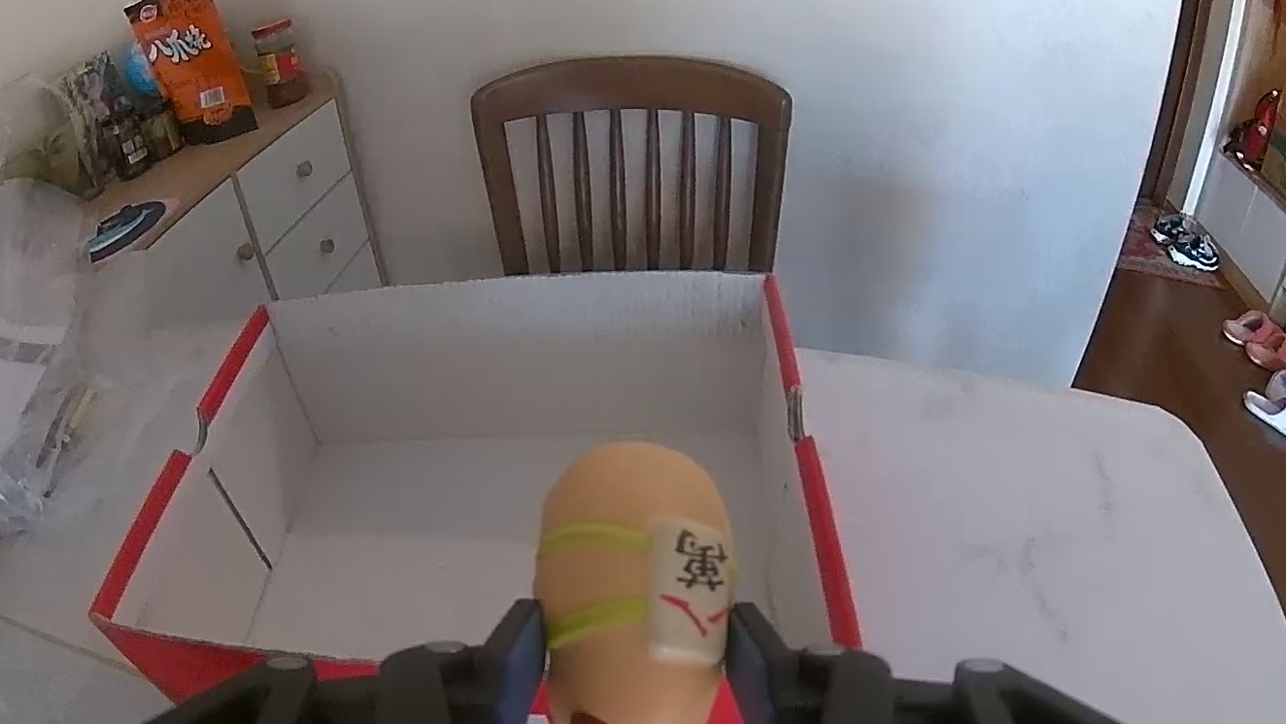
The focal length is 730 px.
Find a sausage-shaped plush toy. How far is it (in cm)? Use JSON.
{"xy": [635, 563], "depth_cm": 13.4}
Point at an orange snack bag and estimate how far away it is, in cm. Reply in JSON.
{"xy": [182, 36], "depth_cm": 74.4}
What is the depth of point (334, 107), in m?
0.992
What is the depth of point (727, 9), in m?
0.862
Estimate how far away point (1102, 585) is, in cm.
33.6
